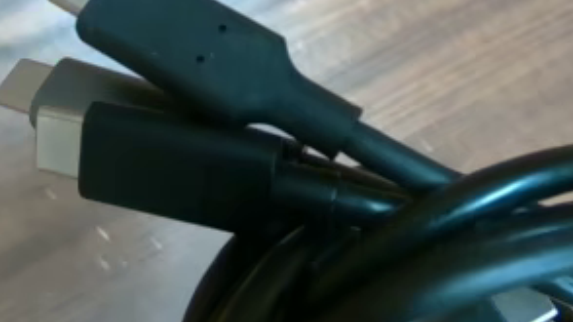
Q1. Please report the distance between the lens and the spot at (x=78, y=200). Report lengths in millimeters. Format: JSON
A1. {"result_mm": 220}

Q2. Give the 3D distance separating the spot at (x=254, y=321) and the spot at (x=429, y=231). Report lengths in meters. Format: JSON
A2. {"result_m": 0.025}

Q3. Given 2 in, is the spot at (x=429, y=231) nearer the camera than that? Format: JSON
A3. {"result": false}

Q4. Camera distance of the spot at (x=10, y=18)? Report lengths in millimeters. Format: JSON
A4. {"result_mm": 211}

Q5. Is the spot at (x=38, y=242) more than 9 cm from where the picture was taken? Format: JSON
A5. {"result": true}

